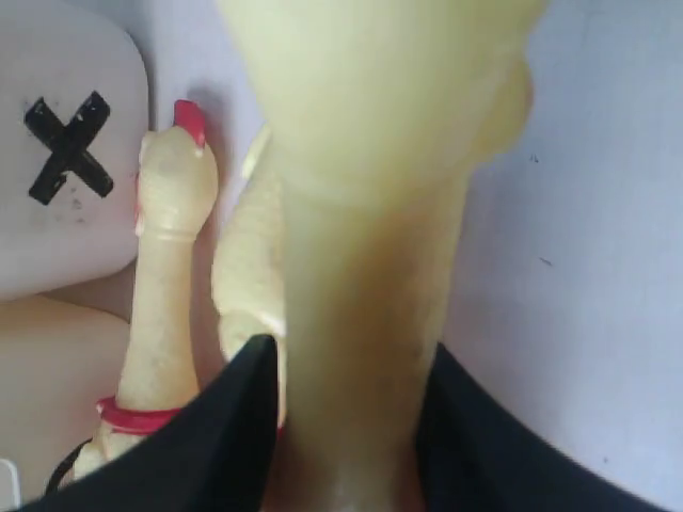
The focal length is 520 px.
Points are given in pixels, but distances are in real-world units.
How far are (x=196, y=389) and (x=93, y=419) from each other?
62 millimetres

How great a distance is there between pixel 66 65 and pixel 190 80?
0.061 metres

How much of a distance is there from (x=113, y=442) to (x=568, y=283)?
210mm

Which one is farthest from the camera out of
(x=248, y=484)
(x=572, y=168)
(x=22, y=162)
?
(x=22, y=162)

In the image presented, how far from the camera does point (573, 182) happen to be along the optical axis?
7.66 inches

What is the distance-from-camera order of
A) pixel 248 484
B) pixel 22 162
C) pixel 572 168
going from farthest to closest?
pixel 22 162
pixel 572 168
pixel 248 484

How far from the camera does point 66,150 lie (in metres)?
0.261

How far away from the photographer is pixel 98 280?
13.58 inches

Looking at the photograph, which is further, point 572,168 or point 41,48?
point 41,48

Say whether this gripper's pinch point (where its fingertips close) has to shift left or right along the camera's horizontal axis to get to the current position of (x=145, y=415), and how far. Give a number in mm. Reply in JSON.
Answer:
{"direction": "left", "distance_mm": 93}

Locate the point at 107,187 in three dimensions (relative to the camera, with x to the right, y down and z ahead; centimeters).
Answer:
(-12.5, -2.4, 28.4)

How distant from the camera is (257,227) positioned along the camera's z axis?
18.3 centimetres

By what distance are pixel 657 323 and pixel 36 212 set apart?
266 mm

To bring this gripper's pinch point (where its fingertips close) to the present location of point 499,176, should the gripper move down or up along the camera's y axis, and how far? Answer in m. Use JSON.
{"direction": "up", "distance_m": 0.054}

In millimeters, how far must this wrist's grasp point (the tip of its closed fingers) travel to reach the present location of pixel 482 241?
114

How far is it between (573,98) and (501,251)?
6.2 cm

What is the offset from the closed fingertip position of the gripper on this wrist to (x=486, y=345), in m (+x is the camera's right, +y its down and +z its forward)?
(0.058, 0.015, 0.098)

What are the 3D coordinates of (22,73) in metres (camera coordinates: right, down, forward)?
(-0.144, -0.072, 0.240)

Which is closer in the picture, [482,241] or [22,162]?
[482,241]

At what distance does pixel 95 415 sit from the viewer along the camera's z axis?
0.284m

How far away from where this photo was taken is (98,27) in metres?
0.285

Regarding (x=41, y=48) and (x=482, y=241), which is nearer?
(x=482, y=241)

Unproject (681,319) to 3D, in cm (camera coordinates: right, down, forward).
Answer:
(11.6, 3.0, 18.0)

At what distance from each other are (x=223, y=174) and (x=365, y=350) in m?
0.214

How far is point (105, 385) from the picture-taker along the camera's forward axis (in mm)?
292

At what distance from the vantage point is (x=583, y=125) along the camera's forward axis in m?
0.191

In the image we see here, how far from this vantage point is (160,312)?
0.868 ft
